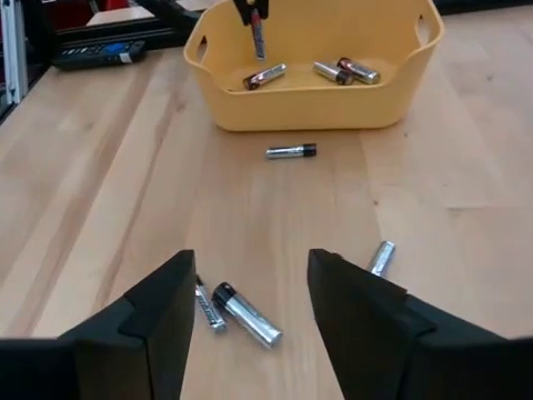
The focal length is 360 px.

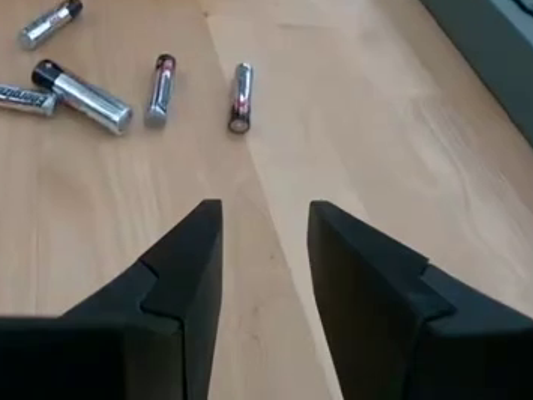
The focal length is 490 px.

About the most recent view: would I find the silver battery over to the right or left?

left

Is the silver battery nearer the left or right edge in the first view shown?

right

